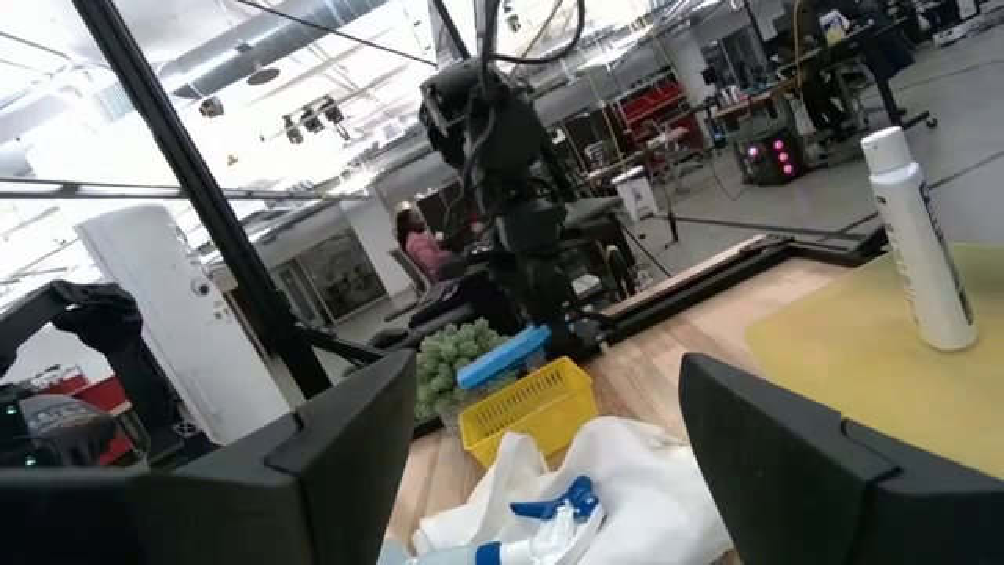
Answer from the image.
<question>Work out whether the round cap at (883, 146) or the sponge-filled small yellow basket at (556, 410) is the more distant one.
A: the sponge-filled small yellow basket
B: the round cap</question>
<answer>A: the sponge-filled small yellow basket</answer>
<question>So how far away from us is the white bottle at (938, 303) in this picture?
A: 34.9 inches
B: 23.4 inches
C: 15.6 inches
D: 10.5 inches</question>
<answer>C: 15.6 inches</answer>
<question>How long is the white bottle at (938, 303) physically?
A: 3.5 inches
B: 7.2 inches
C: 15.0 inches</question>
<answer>B: 7.2 inches</answer>
